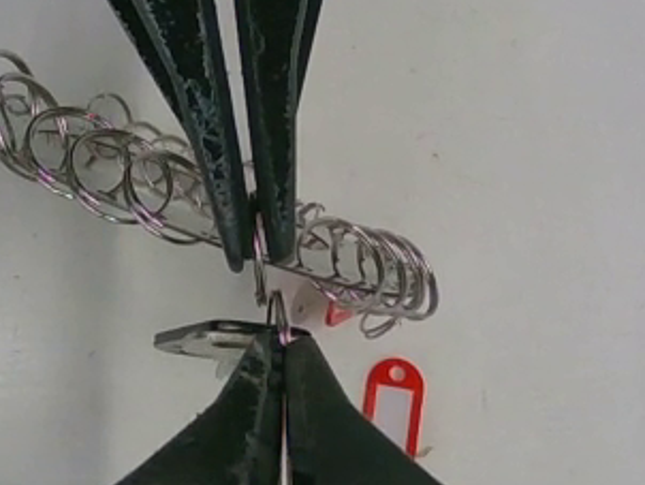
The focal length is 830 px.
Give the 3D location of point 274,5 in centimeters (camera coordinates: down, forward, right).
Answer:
(-3.7, 13.1, -0.8)

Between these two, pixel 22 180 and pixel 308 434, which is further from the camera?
pixel 22 180

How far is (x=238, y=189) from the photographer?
14.8cm

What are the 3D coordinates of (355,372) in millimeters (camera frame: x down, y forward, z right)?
(50, 320, 12)

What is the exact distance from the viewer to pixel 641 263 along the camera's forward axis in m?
0.411

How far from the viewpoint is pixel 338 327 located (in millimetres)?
321

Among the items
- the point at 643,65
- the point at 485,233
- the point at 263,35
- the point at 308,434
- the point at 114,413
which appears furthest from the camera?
the point at 643,65

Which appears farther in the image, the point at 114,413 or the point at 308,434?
the point at 114,413

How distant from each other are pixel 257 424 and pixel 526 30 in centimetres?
34.8

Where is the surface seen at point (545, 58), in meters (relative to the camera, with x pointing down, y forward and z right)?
(-0.089, 0.409, 0.108)

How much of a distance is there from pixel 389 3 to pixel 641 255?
174 mm

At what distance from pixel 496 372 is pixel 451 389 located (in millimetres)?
25

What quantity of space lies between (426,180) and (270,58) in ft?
0.751

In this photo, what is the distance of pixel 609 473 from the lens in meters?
0.372

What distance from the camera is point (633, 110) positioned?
1.420 feet

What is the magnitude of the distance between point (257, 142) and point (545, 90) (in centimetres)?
29.2

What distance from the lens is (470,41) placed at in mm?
388

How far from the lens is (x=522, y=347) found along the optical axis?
363 millimetres

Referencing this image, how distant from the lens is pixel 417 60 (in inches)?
14.53

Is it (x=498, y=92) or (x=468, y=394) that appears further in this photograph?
(x=498, y=92)

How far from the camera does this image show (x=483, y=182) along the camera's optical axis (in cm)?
37.3

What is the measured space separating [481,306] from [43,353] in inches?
7.19

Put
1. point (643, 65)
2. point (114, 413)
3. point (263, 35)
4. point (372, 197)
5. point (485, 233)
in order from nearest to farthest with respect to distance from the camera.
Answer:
point (263, 35), point (114, 413), point (372, 197), point (485, 233), point (643, 65)
